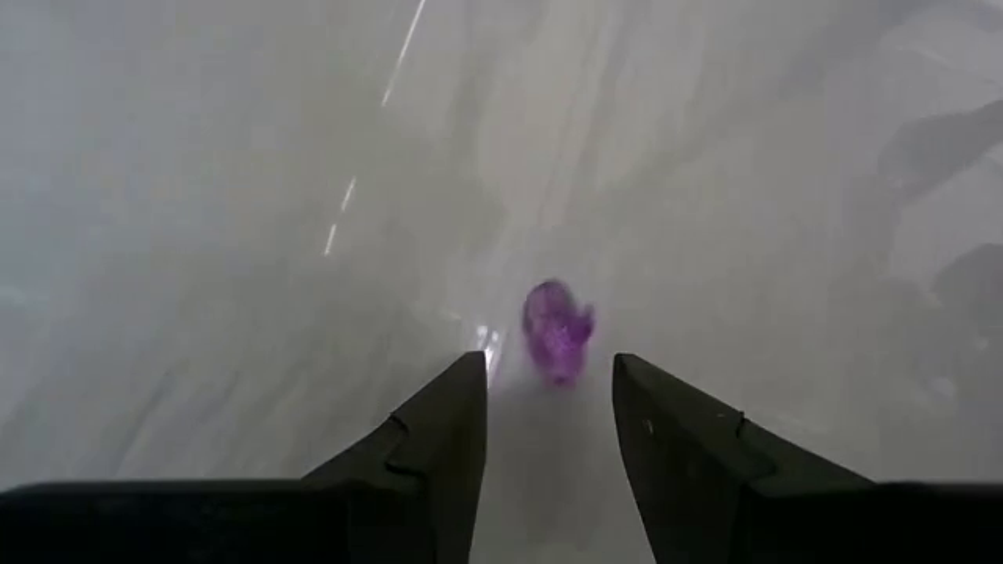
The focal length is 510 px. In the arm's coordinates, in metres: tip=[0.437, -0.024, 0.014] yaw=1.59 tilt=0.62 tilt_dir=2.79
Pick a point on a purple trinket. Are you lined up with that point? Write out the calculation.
Purple trinket: at (557, 331)
Where the gripper would land if it went straight down: (534, 378)
Gap right in the picture ~ 0.005 m
Gap up in the picture ~ 0.011 m
Picture right, in the arm's axes = (cos(yaw), sin(yaw)) = (cos(1.59), sin(1.59)) = (-0.019, 1.000)
Picture up, in the arm's axes = (-sin(yaw), cos(yaw)) = (-1.000, -0.019)
Move = gap right * picture right + gap up * picture up = 0.005 * (-0.019, 1.000) + 0.011 * (-1.000, -0.019) = (-0.011, 0.005) m
Goal = tip + move = (0.437, -0.024) + (-0.011, 0.005) = (0.426, -0.019) m
Distance to move = sqrt((-0.011)**2 + 0.005**2) = 0.012 m
Lined up (within 0.02 m)? 0.012 < 0.02, so yes
